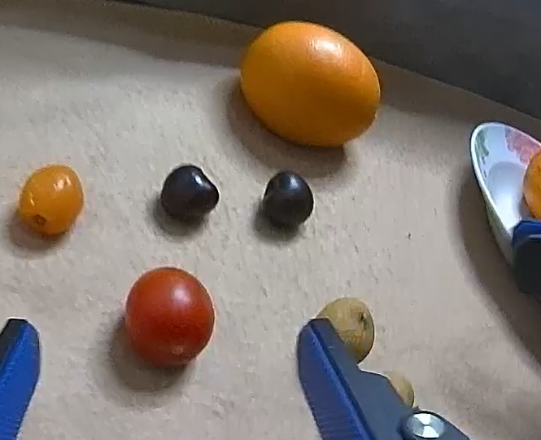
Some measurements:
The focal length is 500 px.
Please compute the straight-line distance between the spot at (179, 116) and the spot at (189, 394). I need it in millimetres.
The distance is about 144mm.
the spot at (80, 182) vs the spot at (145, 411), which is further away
I'd go with the spot at (80, 182).
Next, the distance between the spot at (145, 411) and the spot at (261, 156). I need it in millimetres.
Close to 146mm.
